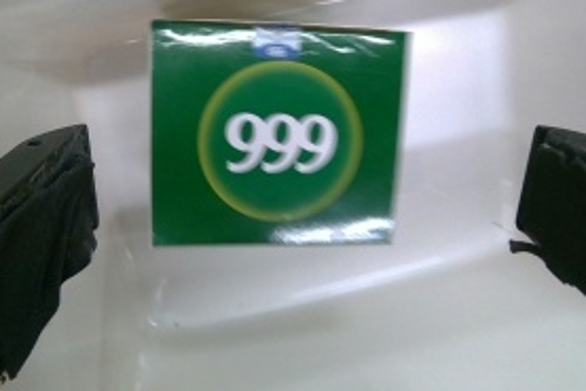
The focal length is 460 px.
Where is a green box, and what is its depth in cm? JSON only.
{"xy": [278, 94], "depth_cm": 15.5}
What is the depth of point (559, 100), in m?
0.24
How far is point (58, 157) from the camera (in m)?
0.08
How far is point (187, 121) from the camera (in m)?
0.15
